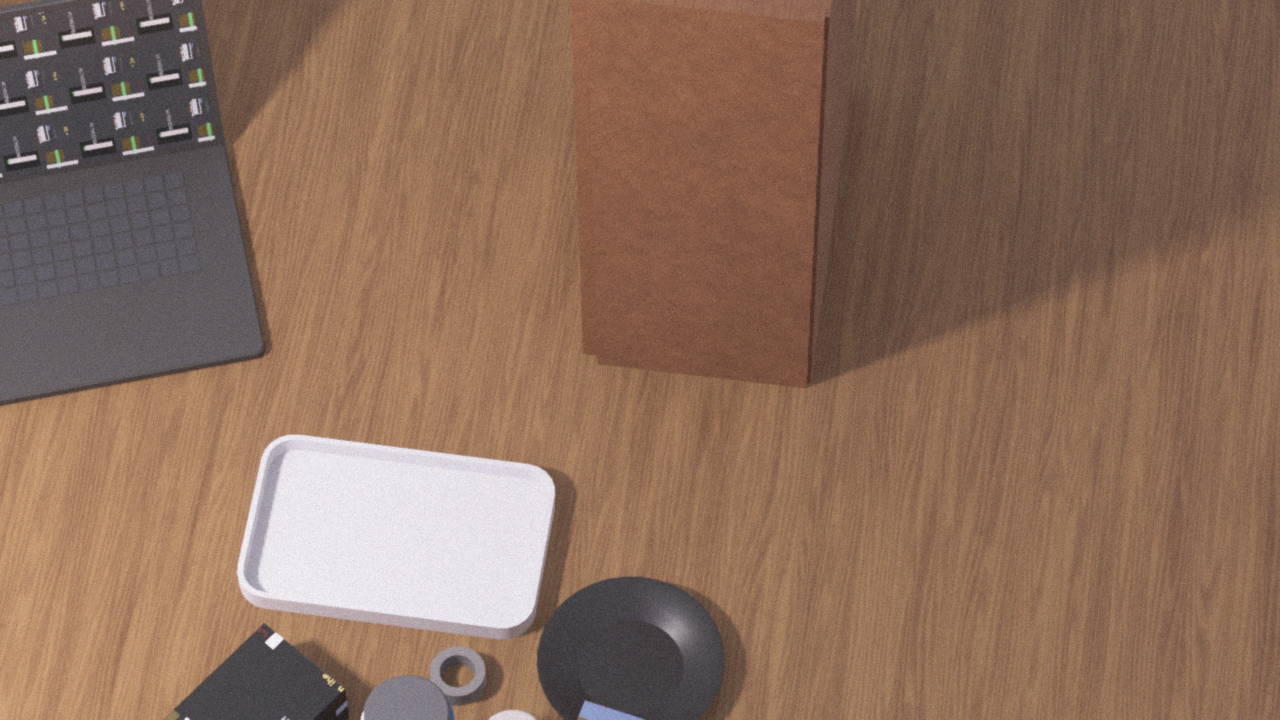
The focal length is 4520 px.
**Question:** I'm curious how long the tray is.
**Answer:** 0.27 meters

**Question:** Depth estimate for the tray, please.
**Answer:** 4.07 meters

